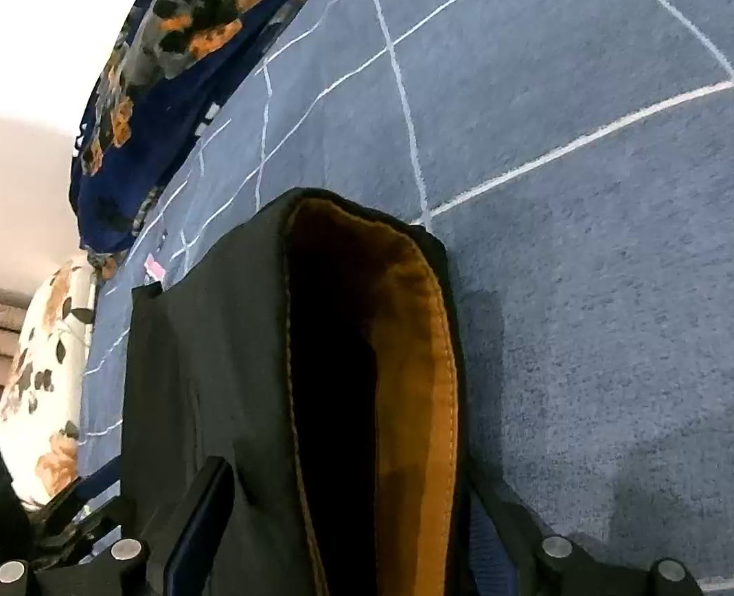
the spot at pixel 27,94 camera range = 49.1 cm
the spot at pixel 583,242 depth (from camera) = 11.0 cm
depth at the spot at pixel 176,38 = 35.0 cm
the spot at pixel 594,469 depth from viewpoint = 8.9 cm
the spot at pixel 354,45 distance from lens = 24.1 cm
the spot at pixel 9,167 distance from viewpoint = 61.2 cm
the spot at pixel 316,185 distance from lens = 22.2 cm
